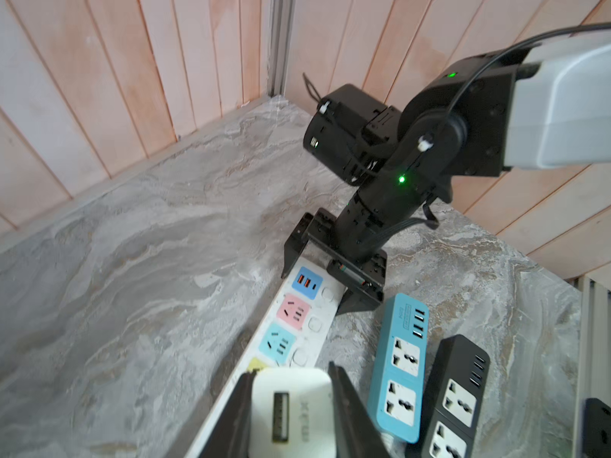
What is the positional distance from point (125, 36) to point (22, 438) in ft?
1.497

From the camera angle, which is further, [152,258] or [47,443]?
[152,258]

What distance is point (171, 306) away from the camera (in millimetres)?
323

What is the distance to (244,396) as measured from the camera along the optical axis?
7.6cm

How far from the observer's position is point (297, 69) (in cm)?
59.5

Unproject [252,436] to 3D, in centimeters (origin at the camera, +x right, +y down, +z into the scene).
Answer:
(-1.5, 5.5, 7.0)

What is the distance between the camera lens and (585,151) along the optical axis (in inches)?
5.48

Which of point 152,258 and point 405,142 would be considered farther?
point 152,258

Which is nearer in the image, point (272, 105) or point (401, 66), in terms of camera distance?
point (401, 66)

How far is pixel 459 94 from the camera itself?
0.155 meters

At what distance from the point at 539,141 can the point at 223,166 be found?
42.7cm

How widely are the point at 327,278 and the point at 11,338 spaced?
376 millimetres

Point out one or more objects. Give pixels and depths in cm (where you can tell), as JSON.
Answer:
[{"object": "plug", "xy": [288, 412]}, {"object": "long white socket strip", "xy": [296, 337], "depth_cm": 30.5}]

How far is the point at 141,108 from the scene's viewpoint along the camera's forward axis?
41.2 centimetres

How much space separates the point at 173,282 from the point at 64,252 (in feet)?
0.499

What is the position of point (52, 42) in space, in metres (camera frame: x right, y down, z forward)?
(-0.296, -0.204, 0.286)

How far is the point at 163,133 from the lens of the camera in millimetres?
468

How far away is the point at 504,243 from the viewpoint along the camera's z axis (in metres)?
0.503
